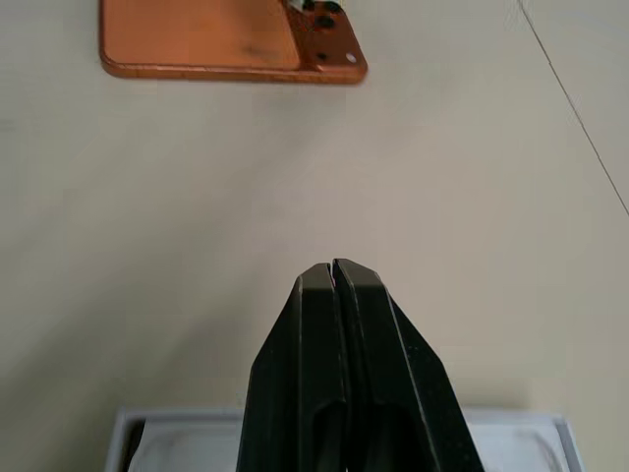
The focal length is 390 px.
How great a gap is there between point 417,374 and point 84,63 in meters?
0.253

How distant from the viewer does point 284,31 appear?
0.259 metres

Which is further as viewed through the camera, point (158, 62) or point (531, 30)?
point (531, 30)

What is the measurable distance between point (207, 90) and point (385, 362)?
0.714ft

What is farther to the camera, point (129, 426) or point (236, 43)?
point (236, 43)

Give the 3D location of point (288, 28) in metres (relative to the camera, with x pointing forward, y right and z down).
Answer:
(0.262, -0.014, -0.140)

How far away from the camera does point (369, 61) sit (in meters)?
0.286

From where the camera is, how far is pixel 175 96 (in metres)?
0.227

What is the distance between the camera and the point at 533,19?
36.9 centimetres

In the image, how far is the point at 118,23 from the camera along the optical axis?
0.227 metres

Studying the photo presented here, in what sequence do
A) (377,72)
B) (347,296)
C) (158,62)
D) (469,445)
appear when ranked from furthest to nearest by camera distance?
(377,72) > (158,62) > (347,296) > (469,445)

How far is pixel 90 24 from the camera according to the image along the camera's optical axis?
0.784 ft

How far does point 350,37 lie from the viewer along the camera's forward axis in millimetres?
269

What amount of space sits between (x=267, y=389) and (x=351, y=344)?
0.051 feet

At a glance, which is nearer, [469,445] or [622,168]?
[469,445]

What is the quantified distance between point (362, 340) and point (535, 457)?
0.533ft

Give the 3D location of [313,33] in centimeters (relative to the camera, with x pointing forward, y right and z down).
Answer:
(26.5, 0.2, -13.8)

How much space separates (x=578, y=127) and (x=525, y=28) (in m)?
0.121

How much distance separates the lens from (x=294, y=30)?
0.858 feet

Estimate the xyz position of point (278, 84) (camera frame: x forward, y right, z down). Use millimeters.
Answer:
(252, -20, -98)

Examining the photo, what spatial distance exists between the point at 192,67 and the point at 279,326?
0.204 m

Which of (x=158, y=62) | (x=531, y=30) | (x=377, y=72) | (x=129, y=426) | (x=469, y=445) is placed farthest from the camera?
(x=531, y=30)

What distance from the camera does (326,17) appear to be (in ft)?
0.898
